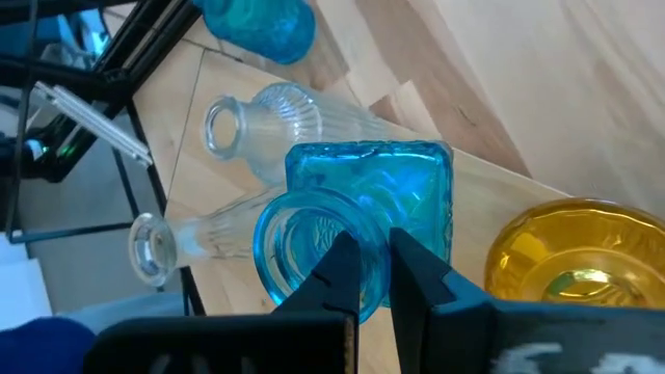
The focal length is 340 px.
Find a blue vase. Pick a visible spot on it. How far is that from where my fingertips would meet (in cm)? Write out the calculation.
Where the fingertips would meet: at (371, 244), depth ≈ 10.9 cm
Blue vase: at (268, 26), depth ≈ 28.6 cm
Forward = object depth − fingertip depth = 28.6 − 10.9 = 17.7 cm
Right of the fingertips ≈ -7.1 cm
Down from the fingertips ≈ -15.6 cm
Total distance = √(forward² + right² + down²) = √(17.7² + (-7.1)² + (-15.6)²) = 24.6 cm
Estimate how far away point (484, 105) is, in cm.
25.5
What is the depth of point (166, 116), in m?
0.45
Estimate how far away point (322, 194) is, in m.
0.11
